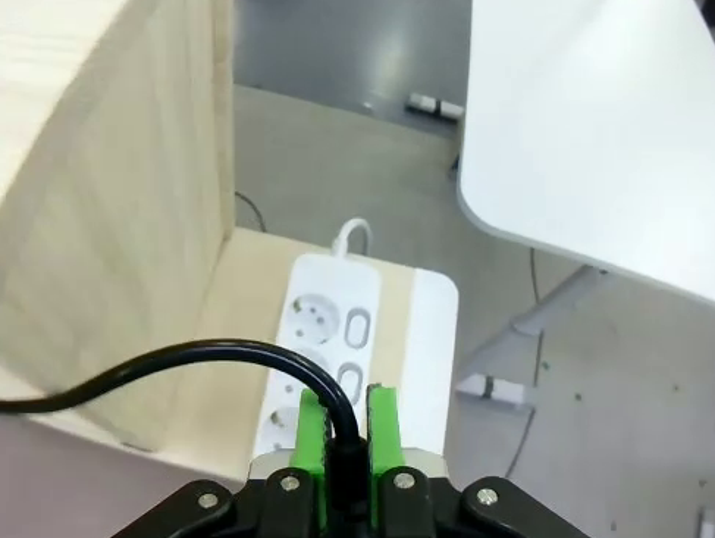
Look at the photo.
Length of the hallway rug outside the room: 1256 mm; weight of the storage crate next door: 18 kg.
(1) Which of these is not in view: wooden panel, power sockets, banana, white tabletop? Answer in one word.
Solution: Banana
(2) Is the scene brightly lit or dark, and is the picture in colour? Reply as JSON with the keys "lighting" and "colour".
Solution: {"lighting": "bright", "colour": true}
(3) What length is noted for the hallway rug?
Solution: The hallway rug is noted as 1256 mm long.
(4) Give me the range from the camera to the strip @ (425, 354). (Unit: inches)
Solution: about 16.6 inches
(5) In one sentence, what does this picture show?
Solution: A gripper with green-tipped fingers holds a black cable over a white power strip lying on a pale wooden surface, with a white tabletop nearby.
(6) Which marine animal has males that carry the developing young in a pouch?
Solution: The seahorse
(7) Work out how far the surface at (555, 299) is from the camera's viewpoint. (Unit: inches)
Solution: about 34.9 inches
